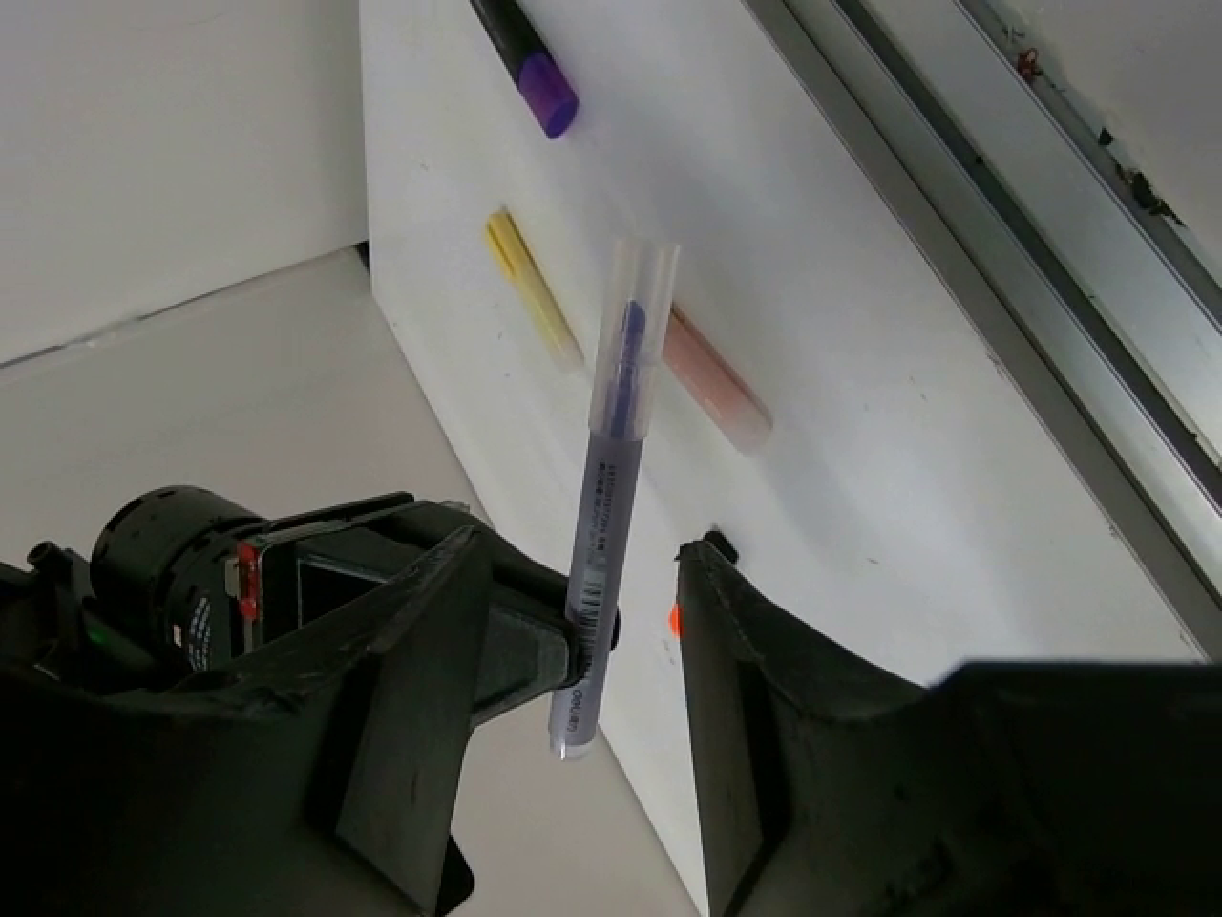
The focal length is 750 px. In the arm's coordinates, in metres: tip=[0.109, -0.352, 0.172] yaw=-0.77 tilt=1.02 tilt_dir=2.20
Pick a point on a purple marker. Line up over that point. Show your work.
Purple marker: pixel (520, 46)
Where the gripper would land: (611, 535)
Error right in the picture ≈ -0.295 m
Error up in the picture ≈ 0.017 m
Picture right, in the arm's axes = (cos(yaw), sin(yaw)) = (cos(-0.77), sin(-0.77)) = (0.718, -0.696)
Picture up, in the arm's axes = (-sin(yaw), cos(yaw)) = (0.696, 0.718)
Move = error right × picture right + error up × picture up = -0.295 × (0.718, -0.696) + 0.017 × (0.696, 0.718) = (-0.200, 0.218) m
Target = tip + move = (0.109, -0.352) + (-0.200, 0.218) = (-0.091, -0.134) m
Distance to move = √((-0.200)² + 0.218²) = 0.296 m
Lined up before moving (within 0.02 m)? 0.296 ≥ 0.02, so no
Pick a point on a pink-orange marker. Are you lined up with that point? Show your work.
Pink-orange marker: pixel (732, 405)
Where the gripper would land: (611, 535)
Error right in the picture ≈ -0.119 m, ignoring height (the point only appears right of the landing spot because of the viewpoint)
Error up in the picture ≈ -0.101 m, ignoring height (the point only appears above the landing spot because of the viewpoint)
Picture right, in the arm's axes = (cos(yaw), sin(yaw)) = (cos(-0.77), sin(-0.77)) = (0.718, -0.696)
Picture up, in the arm's axes = (-sin(yaw), cos(yaw)) = (0.696, 0.718)
Move = error right × picture right + error up × picture up = -0.119 × (0.718, -0.696) + (-0.101) × (0.696, 0.718) = (-0.156, 0.010) m
Target = tip + move = (0.109, -0.352) + (-0.156, 0.010) = (-0.047, -0.342) m
Distance to move = √((-0.156)² + 0.010²) = 0.156 m
Lined up (within 0.02 m)? 0.156 ≥ 0.02, so no
